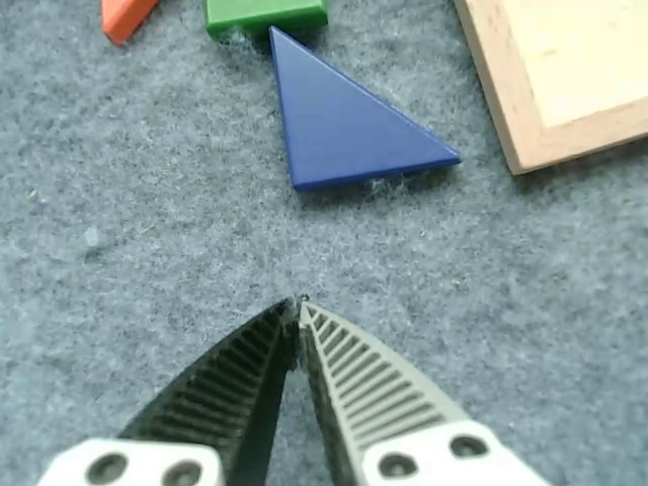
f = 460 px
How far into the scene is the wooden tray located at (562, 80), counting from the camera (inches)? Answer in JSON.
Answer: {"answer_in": 5}
